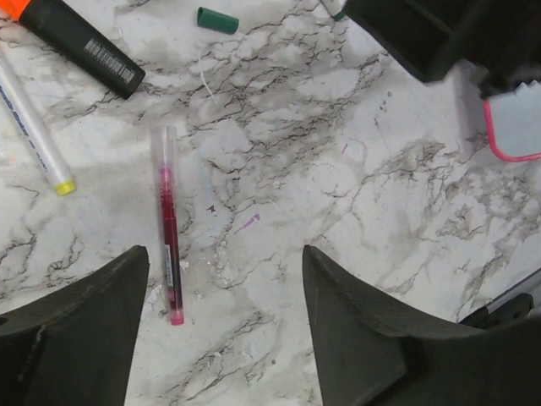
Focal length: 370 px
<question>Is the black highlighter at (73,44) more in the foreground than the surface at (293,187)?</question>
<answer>Yes.</answer>
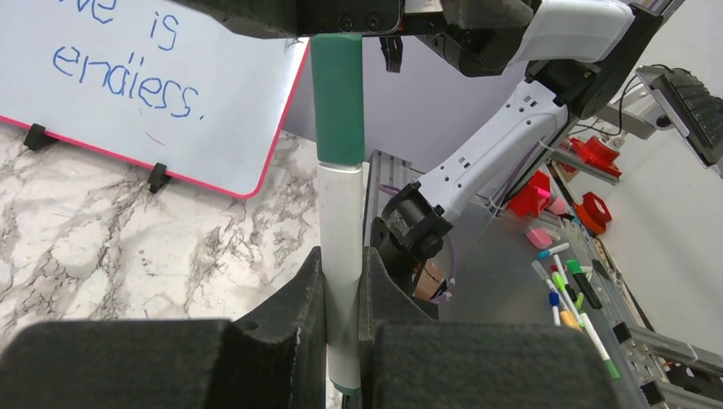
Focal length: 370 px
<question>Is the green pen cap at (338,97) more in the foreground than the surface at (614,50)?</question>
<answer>Yes.</answer>
